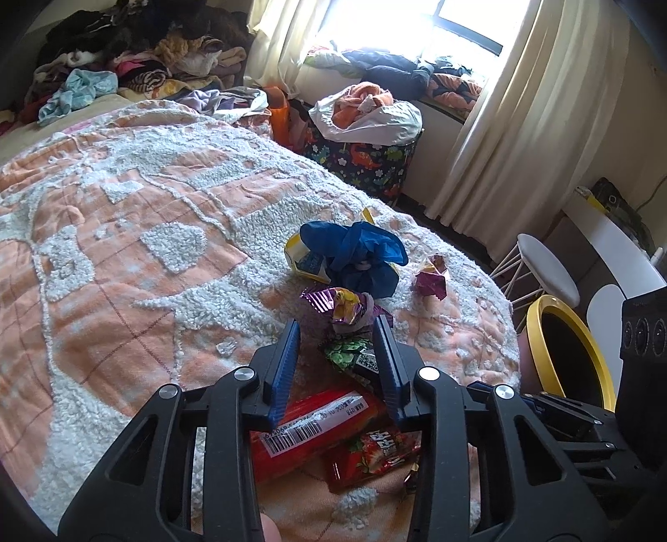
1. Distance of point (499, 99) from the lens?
Close to 80.6 cm.
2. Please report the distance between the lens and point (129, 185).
The depth is 20.4 cm.
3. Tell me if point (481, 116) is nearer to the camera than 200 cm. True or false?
true
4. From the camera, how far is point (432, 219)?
126.0 cm.
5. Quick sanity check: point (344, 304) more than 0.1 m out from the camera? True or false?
true
